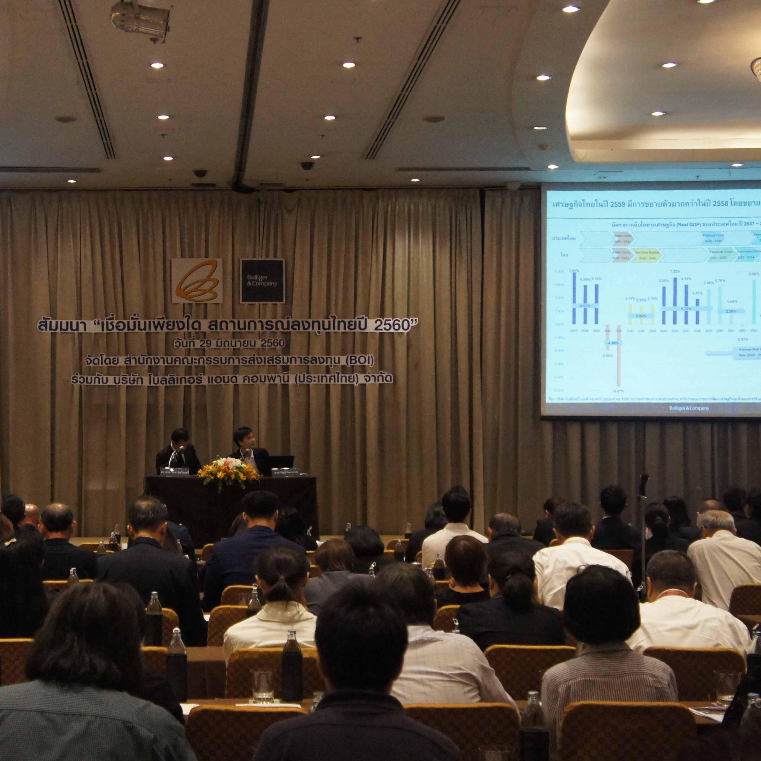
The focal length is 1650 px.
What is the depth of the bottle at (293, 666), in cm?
574.0
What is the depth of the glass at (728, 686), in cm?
538.1
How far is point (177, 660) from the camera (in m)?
5.704
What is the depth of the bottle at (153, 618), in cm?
668.0
